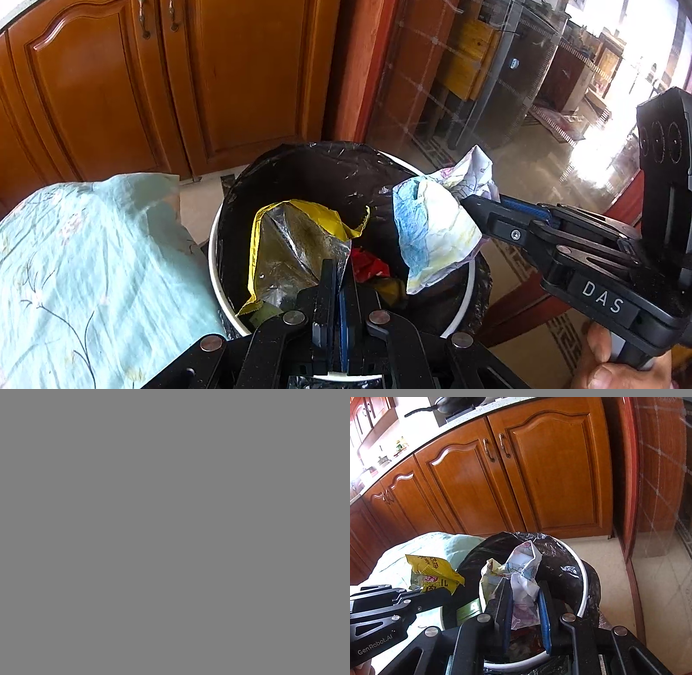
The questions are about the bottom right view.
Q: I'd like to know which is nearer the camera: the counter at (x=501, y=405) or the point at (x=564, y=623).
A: The point at (x=564, y=623) is closest.
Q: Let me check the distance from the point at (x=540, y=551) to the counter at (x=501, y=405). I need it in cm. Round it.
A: That's roughly 57 centimeters.
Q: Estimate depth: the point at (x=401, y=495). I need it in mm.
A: Roughly 914 millimeters from the viewpoint.
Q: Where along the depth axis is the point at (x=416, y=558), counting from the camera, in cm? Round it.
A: 14 centimeters, roughly.
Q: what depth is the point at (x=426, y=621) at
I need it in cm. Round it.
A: The depth is 22 centimeters.
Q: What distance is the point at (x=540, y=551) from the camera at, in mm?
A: 246 millimeters.
